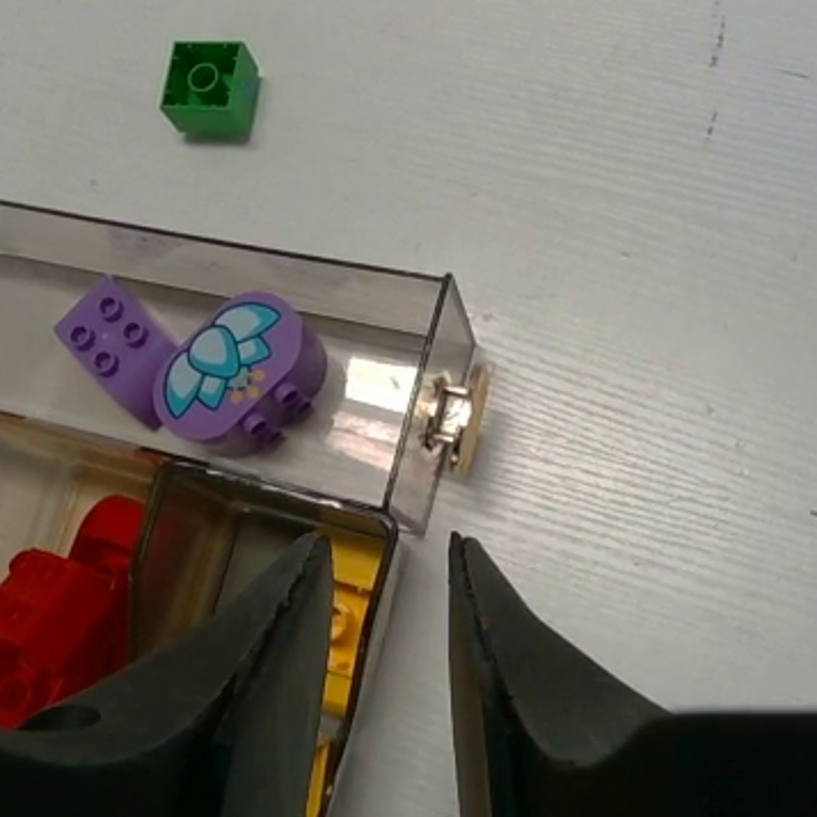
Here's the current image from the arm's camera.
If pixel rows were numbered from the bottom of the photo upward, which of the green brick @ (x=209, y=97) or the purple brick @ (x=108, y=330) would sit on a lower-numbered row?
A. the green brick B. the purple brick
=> B.
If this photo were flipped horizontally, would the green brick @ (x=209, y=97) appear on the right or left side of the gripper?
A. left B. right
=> B.
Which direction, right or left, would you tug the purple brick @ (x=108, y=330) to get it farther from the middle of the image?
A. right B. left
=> B.
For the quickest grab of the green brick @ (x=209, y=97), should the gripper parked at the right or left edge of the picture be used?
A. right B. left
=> B.
